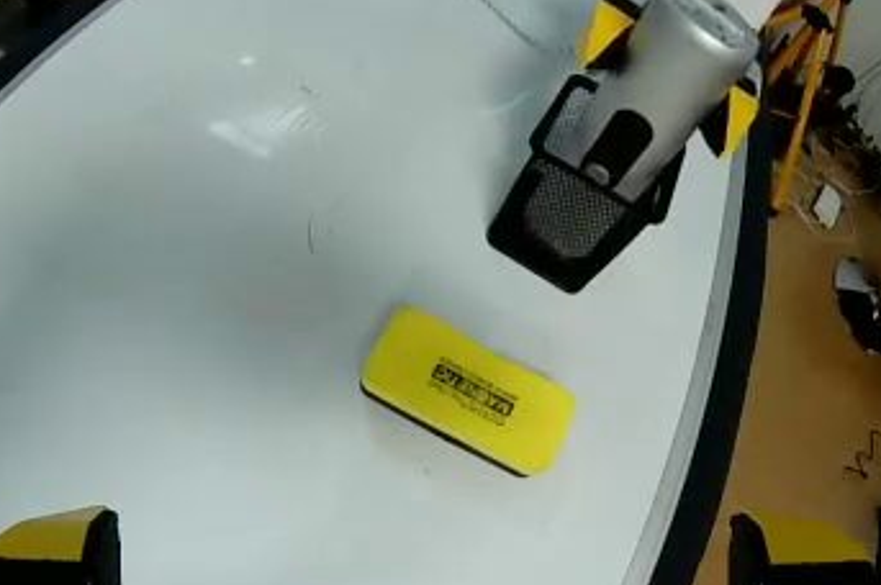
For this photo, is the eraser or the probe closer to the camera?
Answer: The probe.
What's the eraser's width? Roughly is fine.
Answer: 50 mm.
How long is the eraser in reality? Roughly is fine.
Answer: 111 mm.
